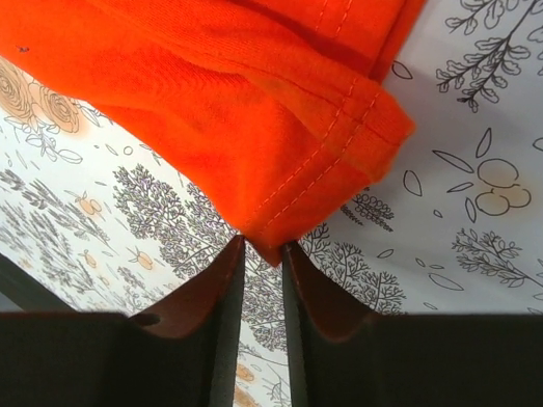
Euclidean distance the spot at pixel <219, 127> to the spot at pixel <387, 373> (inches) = 4
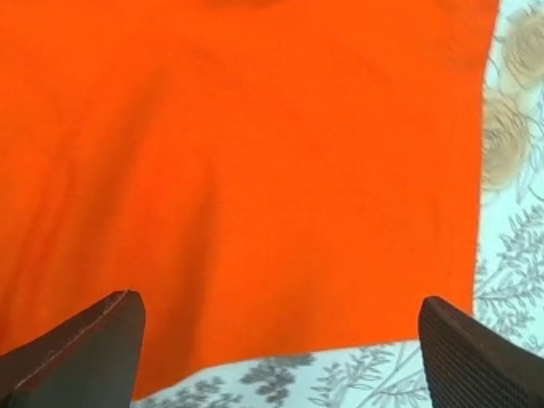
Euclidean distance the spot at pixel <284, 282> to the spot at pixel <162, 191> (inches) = 2
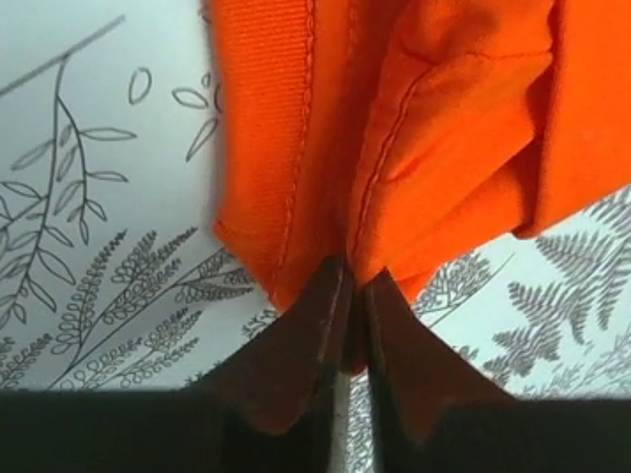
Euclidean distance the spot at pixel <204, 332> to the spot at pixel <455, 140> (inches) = 3
